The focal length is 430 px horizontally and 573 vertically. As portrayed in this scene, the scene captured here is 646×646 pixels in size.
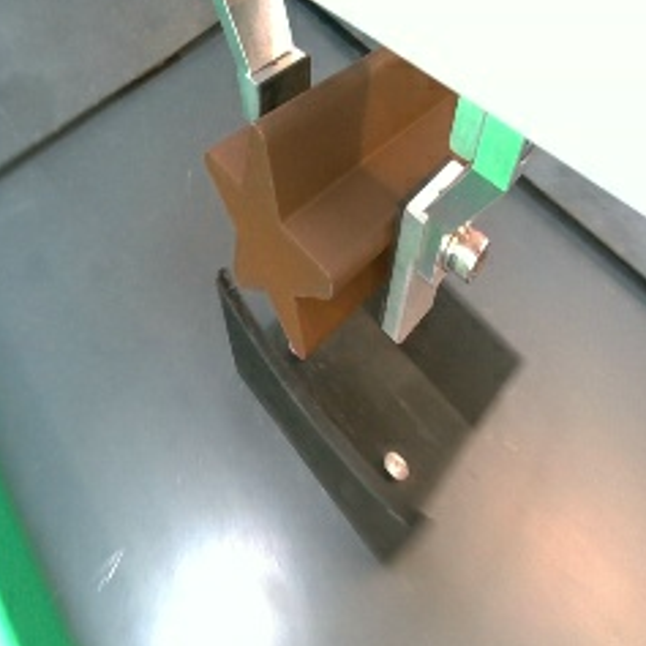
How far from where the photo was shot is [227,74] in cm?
35.8

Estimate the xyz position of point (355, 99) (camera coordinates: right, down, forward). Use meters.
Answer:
(0.009, -0.048, 0.123)

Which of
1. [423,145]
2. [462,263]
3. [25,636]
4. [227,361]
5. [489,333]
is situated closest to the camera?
[462,263]

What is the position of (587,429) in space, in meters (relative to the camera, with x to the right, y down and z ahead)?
(0.156, 0.047, 0.254)

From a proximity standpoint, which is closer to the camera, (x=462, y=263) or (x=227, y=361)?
(x=462, y=263)

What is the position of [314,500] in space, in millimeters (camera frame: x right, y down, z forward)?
(-5, 73, 231)

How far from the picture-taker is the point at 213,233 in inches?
11.65

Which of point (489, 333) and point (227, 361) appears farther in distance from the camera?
point (227, 361)

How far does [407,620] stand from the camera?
0.692ft

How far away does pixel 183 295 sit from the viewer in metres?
0.276

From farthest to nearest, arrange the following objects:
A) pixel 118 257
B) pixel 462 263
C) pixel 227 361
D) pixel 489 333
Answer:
pixel 118 257 → pixel 227 361 → pixel 489 333 → pixel 462 263

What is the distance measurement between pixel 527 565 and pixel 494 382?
0.239ft

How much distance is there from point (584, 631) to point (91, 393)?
28.3 cm

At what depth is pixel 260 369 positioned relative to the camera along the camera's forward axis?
213 mm

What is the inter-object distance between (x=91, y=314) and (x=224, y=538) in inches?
5.47

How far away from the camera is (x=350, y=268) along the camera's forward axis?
4.49 inches

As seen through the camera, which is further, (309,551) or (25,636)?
(309,551)

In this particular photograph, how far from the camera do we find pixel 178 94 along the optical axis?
347mm

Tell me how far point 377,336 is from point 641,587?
6.61 inches

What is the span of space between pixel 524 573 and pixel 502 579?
0.012m

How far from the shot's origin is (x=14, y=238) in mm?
287

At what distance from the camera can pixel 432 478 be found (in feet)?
0.760

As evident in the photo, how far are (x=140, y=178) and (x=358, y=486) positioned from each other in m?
0.239
